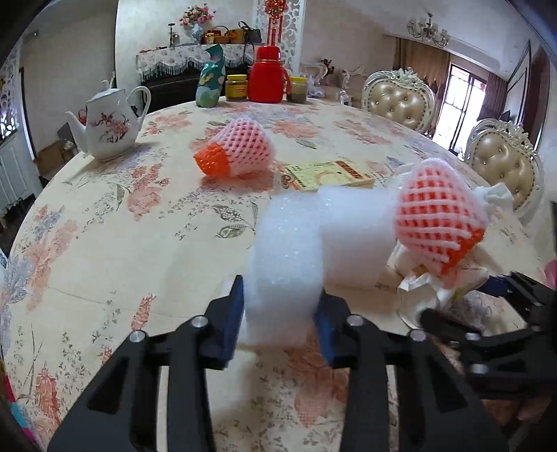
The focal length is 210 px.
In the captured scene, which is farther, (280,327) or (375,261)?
(375,261)

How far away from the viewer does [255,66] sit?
0.629 meters

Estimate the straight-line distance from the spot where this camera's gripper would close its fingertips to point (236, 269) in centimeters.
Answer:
5.9

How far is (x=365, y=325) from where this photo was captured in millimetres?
74

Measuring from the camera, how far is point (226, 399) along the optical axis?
0.100 meters

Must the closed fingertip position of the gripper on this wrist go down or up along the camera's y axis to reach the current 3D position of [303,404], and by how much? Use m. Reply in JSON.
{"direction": "down", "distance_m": 0.077}

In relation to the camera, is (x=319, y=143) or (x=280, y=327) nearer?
(x=280, y=327)

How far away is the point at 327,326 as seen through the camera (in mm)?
79

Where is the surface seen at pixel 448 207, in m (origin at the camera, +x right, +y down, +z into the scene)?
(0.109, -0.014, 0.105)

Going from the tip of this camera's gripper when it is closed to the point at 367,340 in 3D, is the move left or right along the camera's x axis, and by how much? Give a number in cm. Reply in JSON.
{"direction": "right", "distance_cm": 3.2}

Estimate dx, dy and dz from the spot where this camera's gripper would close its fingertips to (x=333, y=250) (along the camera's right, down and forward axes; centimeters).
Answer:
(3.8, -2.0, 1.4)

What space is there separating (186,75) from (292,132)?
7.031 feet

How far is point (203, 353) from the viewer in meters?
0.063

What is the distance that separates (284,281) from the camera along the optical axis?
3.52 inches

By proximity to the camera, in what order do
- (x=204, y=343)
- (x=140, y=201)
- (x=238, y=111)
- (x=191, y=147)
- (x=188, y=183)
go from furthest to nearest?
1. (x=238, y=111)
2. (x=191, y=147)
3. (x=188, y=183)
4. (x=140, y=201)
5. (x=204, y=343)

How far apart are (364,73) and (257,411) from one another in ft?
17.726

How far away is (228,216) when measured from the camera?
0.226 metres

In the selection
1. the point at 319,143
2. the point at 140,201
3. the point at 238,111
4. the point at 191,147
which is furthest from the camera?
the point at 238,111

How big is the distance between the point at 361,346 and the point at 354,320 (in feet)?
0.050

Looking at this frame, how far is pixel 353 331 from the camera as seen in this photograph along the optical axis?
0.235 ft

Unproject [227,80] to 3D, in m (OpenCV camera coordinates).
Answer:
(-0.195, -0.573, 0.665)

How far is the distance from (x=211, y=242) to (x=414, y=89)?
59.63 inches

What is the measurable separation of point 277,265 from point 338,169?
165 millimetres

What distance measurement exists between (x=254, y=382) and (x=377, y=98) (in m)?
1.585

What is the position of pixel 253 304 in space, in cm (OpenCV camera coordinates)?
(-1.2, 3.6, 9.8)

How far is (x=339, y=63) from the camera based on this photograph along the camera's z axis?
310.5cm
